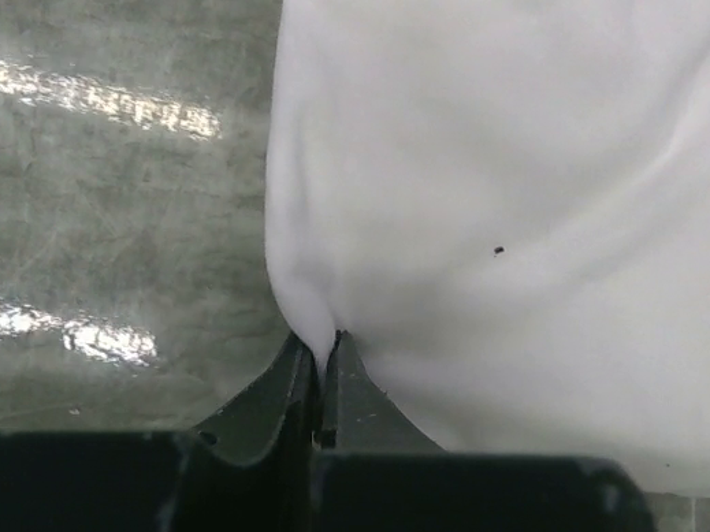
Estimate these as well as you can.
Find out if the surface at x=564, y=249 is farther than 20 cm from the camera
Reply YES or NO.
NO
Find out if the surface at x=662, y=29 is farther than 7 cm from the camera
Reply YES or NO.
YES
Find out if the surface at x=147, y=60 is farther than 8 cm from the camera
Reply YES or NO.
YES
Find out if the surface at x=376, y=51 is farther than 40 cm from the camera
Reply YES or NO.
NO
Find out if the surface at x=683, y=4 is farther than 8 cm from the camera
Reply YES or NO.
YES
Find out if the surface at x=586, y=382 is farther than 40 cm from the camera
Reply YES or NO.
NO
